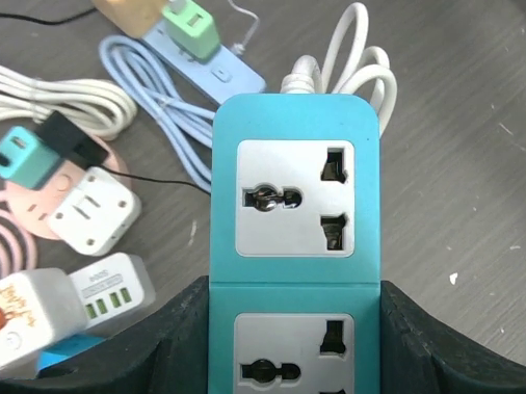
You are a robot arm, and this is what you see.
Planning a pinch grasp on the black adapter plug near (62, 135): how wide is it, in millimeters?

25

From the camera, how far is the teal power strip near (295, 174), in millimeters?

129

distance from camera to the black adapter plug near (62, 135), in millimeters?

344

